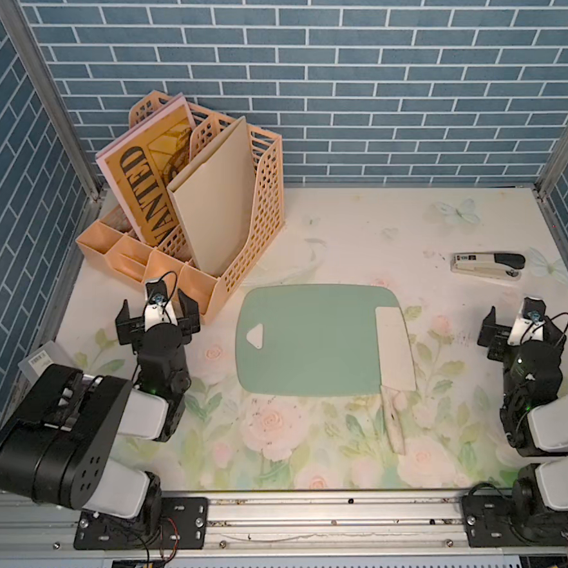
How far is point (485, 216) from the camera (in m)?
1.192
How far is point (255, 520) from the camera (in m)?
0.772
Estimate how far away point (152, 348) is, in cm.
69.1
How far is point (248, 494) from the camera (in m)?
0.787
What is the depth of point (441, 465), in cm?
81.4
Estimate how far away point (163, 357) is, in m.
0.679
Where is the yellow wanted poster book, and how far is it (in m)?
(139, 163), 0.923 m
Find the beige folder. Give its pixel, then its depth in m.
(214, 198), 0.957 m
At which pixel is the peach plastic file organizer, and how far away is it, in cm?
(154, 101), 104.8 cm
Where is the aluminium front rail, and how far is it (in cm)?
(252, 527), 77.2 cm
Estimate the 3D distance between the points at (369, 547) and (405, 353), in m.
0.330
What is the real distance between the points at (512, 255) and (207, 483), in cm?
76.8
